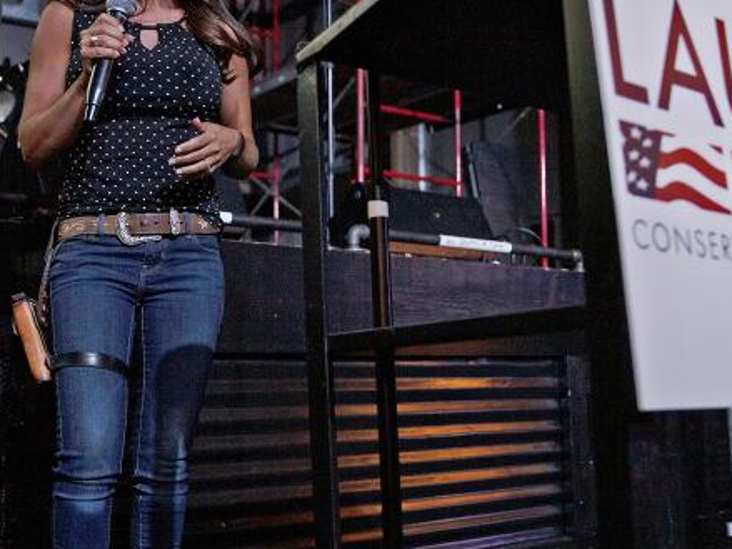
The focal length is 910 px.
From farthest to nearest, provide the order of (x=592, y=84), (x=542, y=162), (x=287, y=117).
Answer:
(x=287, y=117), (x=542, y=162), (x=592, y=84)

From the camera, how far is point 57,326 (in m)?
1.63

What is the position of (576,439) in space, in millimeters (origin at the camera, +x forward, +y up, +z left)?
(3023, -550, -697)

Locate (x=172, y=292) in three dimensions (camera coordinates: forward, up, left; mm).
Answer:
(1699, -35, 362)

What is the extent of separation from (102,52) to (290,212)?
21.8ft

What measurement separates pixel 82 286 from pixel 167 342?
0.61ft

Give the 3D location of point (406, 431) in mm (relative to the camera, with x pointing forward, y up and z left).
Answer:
(2733, -473, -120)

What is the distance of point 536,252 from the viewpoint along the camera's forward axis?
3.12 m

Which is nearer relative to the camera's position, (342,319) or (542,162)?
(342,319)

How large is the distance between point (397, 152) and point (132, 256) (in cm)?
581

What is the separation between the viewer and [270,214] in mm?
8098

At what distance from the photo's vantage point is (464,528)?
275 centimetres

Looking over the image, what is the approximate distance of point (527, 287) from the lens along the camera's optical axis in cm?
306

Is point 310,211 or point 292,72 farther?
point 292,72

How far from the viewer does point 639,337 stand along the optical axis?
81 cm

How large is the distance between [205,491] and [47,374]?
776mm

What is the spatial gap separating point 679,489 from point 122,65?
2.40 metres

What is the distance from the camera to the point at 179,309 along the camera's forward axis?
1.70m

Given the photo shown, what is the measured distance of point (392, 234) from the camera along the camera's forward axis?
2510 millimetres

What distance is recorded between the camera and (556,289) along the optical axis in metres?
3.13

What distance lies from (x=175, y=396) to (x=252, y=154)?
0.52 metres

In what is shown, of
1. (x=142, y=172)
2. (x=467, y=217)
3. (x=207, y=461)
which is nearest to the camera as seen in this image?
(x=142, y=172)

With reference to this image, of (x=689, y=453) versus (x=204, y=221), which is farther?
(x=689, y=453)
